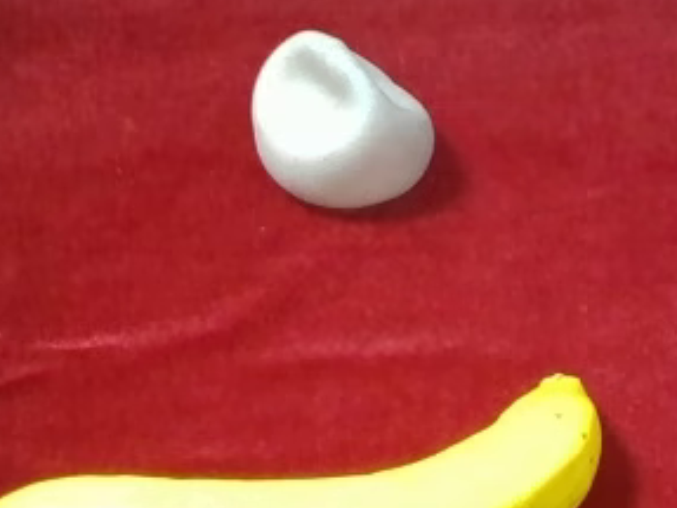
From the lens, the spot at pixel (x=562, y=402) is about 42.7 centimeters away.
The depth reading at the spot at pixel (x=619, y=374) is 46.8 centimeters.
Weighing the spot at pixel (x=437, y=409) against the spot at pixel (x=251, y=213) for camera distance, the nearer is the spot at pixel (x=437, y=409).
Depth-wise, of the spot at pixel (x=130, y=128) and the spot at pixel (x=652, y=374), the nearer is the spot at pixel (x=652, y=374).
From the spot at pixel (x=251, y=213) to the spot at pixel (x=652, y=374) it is 16.2 centimeters.
